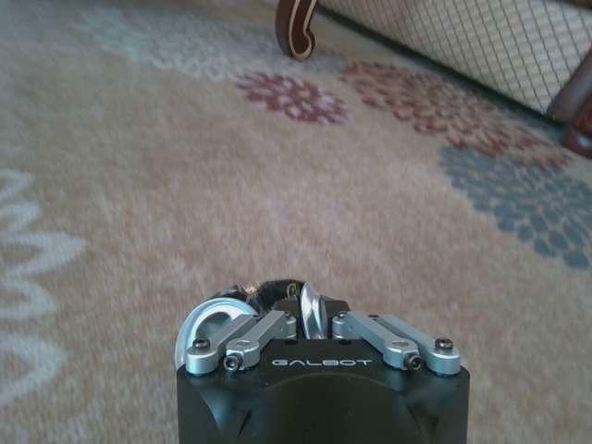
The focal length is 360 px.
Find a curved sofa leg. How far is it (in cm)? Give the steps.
Position in the image: (297, 28)
Opposite edges: (274, 28), (309, 30)
Apparent span = √((309 - 274)² + (30 - 28)²) = 35 px
Real span ≈ 7.9 cm
Depth = focal length × real span / apparent span = 360 × 7.9 / 35 = 81.3 cm
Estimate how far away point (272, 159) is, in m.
0.448
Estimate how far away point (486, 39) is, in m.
0.899
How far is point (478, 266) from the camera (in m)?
0.377
